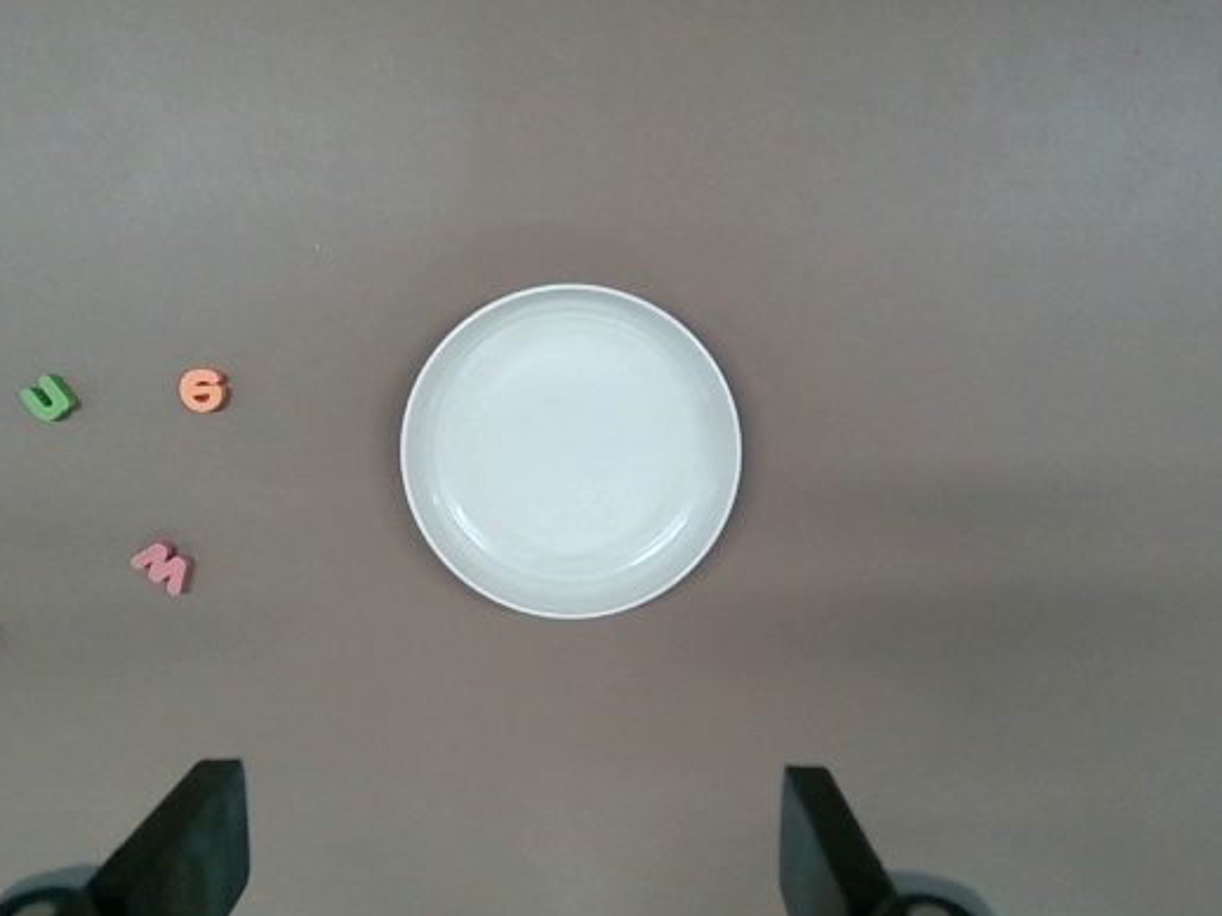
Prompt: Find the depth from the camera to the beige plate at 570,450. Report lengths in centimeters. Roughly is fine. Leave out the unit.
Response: 55

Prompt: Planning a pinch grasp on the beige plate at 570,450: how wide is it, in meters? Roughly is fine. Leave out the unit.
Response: 0.20

